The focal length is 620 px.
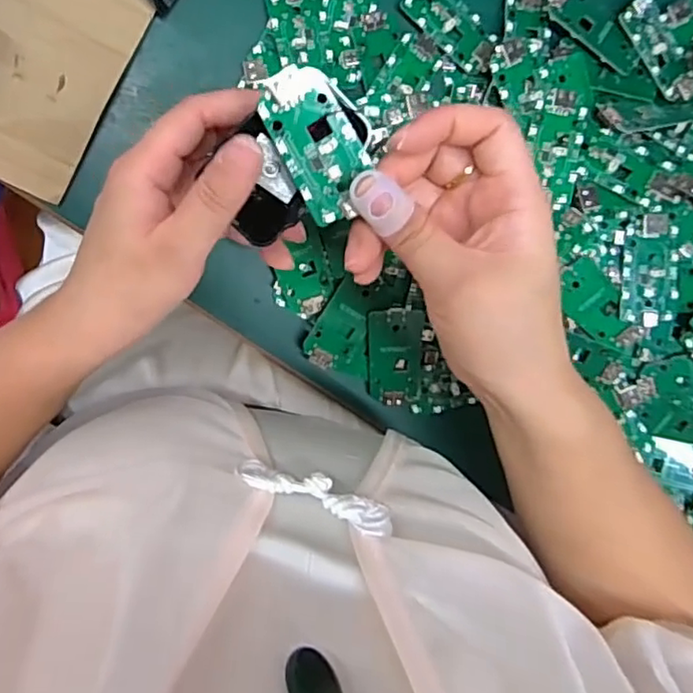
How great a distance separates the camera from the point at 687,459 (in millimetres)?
462

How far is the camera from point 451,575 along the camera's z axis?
0.25 meters

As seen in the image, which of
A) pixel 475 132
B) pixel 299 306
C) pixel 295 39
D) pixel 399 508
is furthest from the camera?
pixel 299 306

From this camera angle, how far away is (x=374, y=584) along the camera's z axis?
0.776ft

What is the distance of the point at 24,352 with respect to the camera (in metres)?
0.26

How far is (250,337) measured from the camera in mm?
375

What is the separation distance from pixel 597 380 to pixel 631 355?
0.99 inches

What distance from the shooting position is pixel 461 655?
0.749 feet

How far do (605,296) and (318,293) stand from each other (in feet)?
0.56

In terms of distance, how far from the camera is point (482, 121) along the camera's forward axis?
9.50 inches

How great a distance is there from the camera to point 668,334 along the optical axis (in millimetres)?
412

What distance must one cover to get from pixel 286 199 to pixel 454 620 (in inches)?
6.73

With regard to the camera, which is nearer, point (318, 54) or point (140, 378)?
point (318, 54)

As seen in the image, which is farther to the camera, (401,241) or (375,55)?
(375,55)

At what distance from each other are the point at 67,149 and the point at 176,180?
0.361 feet

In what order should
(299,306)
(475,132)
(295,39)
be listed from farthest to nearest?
(299,306)
(295,39)
(475,132)

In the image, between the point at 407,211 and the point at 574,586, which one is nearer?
the point at 407,211

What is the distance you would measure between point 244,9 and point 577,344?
28.3 cm

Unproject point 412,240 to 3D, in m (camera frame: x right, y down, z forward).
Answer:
(0.025, -0.044, 0.246)

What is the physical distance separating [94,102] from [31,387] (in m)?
0.16

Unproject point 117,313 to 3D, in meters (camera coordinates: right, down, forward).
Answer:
(-0.091, -0.014, 0.236)

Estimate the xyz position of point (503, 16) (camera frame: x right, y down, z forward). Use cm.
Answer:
(9.0, -19.3, 35.0)

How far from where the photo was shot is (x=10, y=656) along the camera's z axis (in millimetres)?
187
